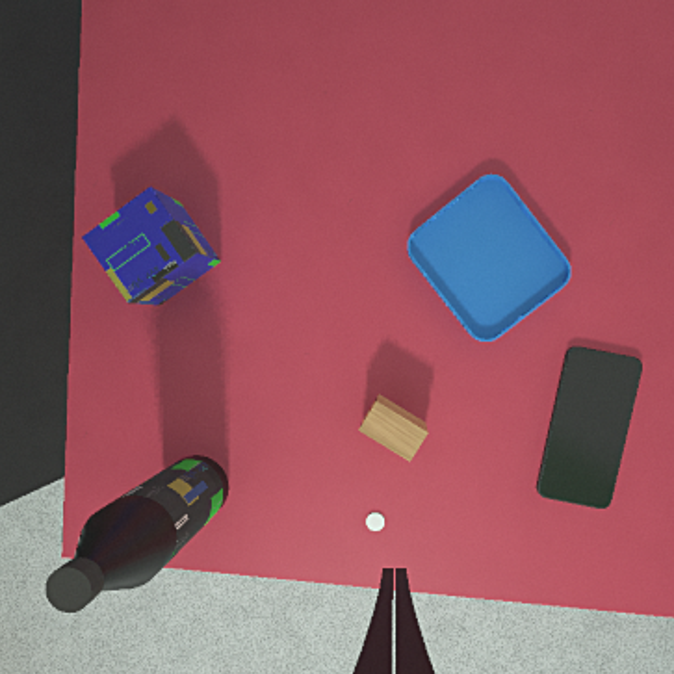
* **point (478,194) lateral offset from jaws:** Right: 8.0 cm
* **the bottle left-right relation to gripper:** Left
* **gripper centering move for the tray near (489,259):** Right: 9.1 cm, up: 16.3 cm
